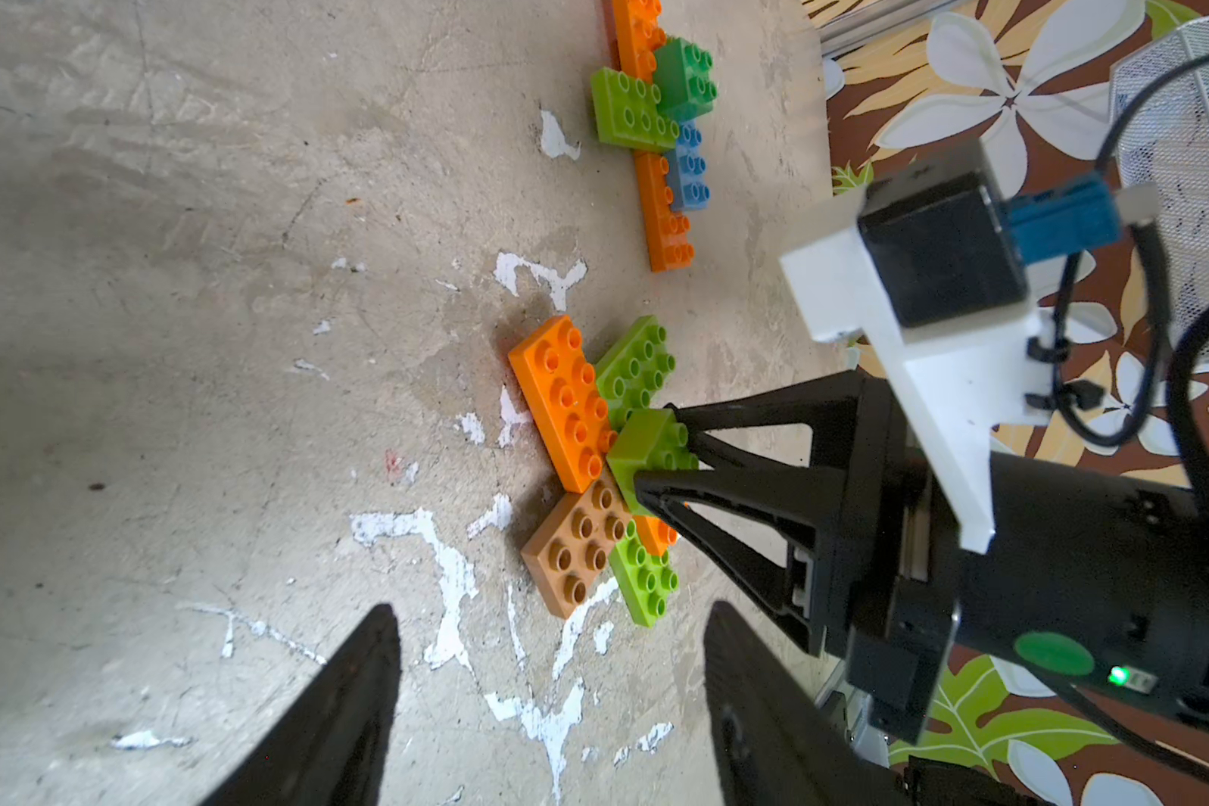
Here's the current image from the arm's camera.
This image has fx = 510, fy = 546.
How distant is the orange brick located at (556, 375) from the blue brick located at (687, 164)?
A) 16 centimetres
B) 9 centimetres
A

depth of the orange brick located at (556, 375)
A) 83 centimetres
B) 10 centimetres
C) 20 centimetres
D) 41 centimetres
C

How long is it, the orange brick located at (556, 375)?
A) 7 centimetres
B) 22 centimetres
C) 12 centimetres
A

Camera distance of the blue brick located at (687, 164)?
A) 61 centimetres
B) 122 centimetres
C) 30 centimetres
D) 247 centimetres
C

